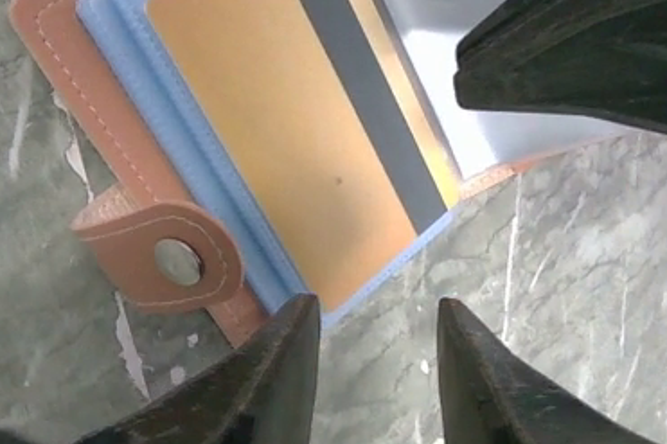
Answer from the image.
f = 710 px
Measured from the fingertips, the gold credit card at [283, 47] is 0.066 metres away.
